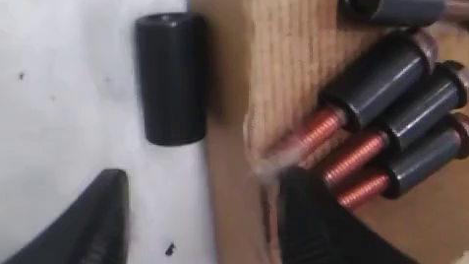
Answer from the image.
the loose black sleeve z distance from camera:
5.2 inches
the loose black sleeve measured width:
0.8 inches
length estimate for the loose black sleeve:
1.5 inches
